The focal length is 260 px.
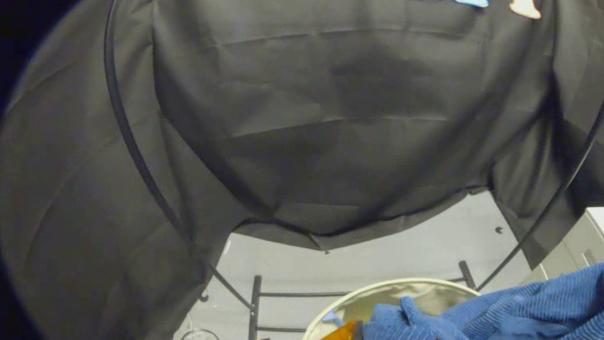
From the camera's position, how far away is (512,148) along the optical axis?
34.09 inches

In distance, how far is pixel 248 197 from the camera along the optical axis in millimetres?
1135

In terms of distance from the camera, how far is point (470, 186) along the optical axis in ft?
3.32

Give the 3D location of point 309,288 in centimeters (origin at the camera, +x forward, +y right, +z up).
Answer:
(101.5, 0.5, -58.8)

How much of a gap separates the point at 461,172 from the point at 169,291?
138.8 centimetres

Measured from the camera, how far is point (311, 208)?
1.12 metres

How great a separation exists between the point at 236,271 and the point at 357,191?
73.5cm

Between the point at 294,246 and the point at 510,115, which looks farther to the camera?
the point at 294,246

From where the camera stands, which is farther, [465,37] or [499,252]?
[499,252]

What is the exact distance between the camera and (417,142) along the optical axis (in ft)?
2.82

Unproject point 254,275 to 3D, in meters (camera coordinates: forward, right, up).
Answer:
(1.106, -0.254, -0.554)

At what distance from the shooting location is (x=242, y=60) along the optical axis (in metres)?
0.75

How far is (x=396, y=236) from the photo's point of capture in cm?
113.0

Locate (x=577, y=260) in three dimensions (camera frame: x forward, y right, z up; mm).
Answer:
(303, 666, -250)

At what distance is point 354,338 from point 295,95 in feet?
2.65

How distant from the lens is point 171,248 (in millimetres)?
872

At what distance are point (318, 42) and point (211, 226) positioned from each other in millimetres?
987

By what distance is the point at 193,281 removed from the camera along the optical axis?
3.200ft

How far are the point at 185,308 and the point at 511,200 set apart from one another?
178.0 centimetres

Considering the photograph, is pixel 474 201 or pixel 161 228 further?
pixel 474 201

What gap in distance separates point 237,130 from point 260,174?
0.746 feet
